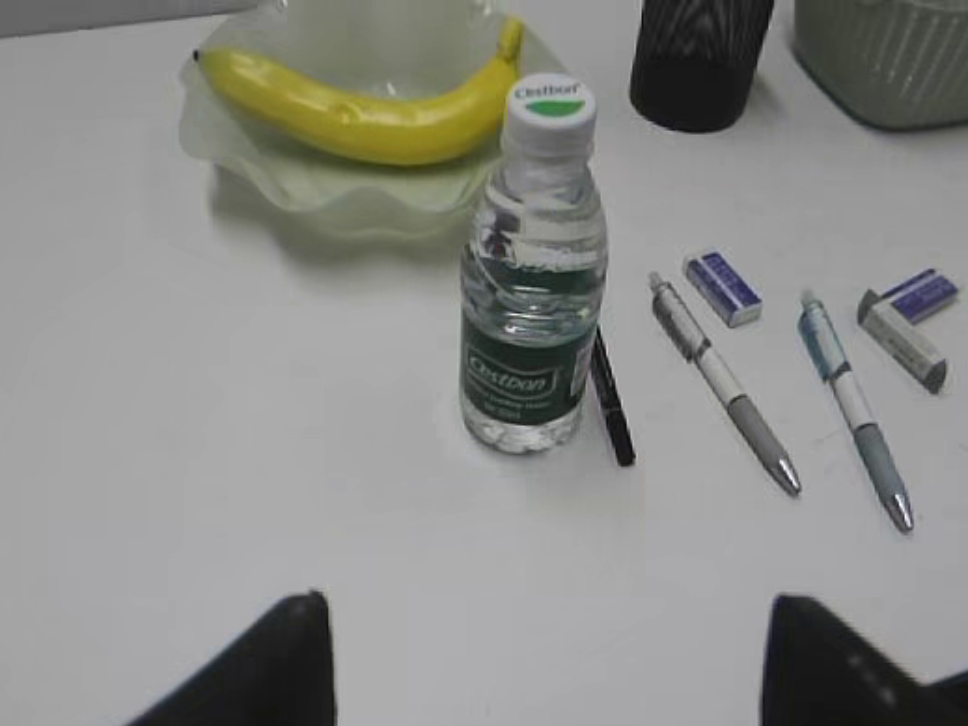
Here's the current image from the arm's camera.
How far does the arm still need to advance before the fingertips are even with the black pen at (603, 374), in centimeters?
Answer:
Roughly 32.4 centimetres.
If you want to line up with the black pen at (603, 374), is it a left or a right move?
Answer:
Right.
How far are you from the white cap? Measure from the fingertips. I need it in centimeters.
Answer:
Roughly 22.9 centimetres.
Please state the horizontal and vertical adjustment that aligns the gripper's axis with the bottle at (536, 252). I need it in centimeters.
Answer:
0.1 centimetres left / 1.1 centimetres up.
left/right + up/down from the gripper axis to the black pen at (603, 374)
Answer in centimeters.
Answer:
3.3 centimetres right / 6.6 centimetres down.
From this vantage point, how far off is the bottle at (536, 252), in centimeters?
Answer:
Roughly 33.4 centimetres.
